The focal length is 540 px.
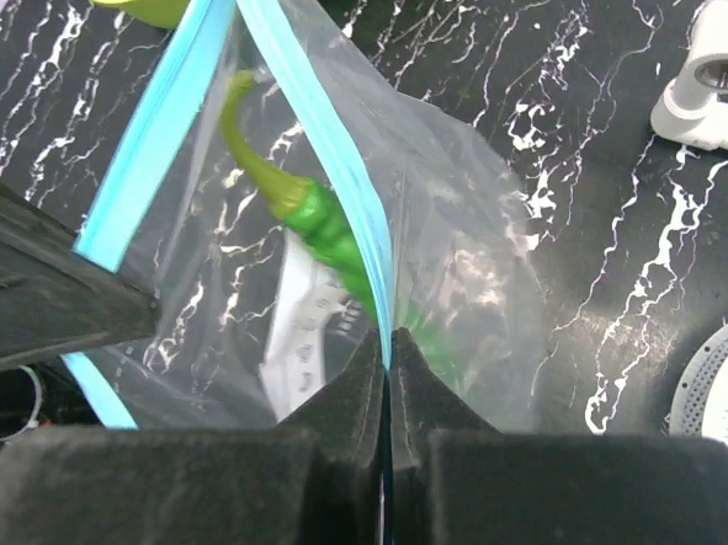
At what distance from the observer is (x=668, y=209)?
0.384m

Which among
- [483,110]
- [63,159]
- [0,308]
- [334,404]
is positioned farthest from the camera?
[63,159]

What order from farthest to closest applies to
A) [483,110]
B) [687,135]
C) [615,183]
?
[483,110], [615,183], [687,135]

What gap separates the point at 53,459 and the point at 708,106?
41.4cm

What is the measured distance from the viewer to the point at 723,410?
0.296 metres

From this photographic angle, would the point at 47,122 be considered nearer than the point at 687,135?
No

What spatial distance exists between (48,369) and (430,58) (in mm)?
435

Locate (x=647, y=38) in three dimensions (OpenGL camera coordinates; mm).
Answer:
(226, 187, -409)

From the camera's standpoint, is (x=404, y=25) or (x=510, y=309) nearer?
(x=510, y=309)

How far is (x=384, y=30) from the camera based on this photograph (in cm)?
47.0

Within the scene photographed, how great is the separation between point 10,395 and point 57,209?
18.0cm

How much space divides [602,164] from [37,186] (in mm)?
525

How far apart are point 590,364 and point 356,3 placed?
14.60 inches

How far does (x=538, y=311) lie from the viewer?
396 mm

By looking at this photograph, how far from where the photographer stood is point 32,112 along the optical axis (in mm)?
558

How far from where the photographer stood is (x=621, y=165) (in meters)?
0.398

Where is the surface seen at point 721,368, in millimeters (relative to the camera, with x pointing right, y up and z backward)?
(210, -57, -300)

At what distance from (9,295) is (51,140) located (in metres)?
0.476

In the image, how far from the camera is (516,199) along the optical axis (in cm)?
41.5

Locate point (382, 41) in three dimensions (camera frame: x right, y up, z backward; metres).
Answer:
(0.017, 0.205, -0.469)

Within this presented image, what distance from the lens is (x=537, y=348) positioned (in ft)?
1.287

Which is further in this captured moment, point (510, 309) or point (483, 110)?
point (483, 110)

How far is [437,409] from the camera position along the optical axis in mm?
89
